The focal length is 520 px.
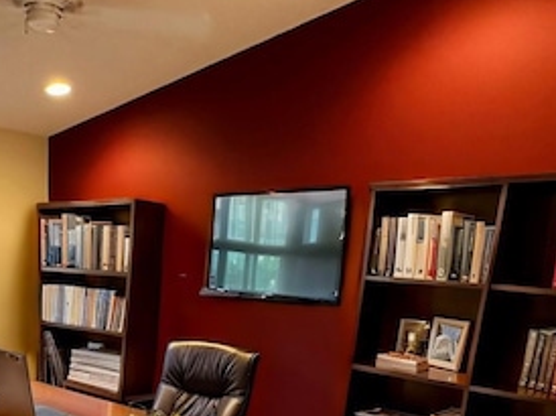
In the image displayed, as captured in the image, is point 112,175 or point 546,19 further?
point 112,175

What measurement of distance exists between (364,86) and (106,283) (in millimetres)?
2030

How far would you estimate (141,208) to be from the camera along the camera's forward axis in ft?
10.7

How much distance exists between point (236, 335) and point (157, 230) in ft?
2.89

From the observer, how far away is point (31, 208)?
3.81m

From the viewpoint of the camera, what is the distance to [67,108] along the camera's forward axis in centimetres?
351

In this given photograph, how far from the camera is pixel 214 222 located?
3.22 m

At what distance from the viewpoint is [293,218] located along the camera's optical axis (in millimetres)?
3002

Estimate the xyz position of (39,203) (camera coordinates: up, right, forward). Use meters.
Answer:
(0.05, -1.81, 3.74)

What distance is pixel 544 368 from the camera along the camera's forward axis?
223 centimetres

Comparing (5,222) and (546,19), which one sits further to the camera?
(5,222)

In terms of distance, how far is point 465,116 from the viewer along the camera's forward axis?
8.93ft

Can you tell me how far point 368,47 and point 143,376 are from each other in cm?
231

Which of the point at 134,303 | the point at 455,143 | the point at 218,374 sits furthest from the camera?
the point at 134,303

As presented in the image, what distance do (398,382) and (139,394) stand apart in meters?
1.69

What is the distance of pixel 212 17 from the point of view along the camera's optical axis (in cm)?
278

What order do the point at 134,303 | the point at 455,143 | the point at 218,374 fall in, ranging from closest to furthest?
the point at 218,374, the point at 455,143, the point at 134,303

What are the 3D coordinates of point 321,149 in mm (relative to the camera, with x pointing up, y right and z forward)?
(279, 189, 3011)

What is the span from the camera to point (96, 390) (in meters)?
3.25

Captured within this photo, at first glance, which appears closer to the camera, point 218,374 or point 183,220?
point 218,374

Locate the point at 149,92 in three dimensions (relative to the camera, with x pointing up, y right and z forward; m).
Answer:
(0.73, -0.86, 3.50)

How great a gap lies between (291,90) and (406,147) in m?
0.70

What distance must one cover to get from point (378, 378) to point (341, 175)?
3.46 feet
